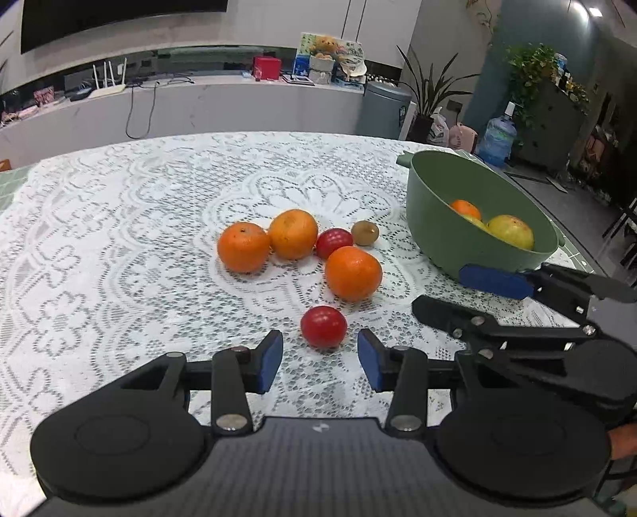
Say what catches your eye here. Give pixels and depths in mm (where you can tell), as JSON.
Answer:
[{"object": "white lace cloth", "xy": [119, 259]}, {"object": "green bowl", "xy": [433, 235], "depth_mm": 267}, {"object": "brown kiwi", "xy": [364, 233], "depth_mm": 293}]

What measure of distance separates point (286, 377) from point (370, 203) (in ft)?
0.82

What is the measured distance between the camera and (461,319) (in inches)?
5.58

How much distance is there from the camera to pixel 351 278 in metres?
0.23

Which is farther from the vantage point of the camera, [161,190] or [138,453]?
[161,190]

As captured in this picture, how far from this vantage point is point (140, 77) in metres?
1.15

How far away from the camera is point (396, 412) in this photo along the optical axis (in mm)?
63

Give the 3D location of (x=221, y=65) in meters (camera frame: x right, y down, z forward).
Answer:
(-0.567, -1.155, 1.355)

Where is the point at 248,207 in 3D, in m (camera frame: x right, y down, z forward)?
(-0.079, -0.065, 0.320)

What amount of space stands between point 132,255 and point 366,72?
1883mm

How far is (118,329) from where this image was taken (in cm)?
18.5

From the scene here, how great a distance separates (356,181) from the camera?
40.8cm

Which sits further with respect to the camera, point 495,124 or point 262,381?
point 495,124

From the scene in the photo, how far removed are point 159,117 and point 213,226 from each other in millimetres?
1331

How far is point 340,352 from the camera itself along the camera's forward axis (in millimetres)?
214

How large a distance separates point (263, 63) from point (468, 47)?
1.58 metres

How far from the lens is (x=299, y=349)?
20.9 cm
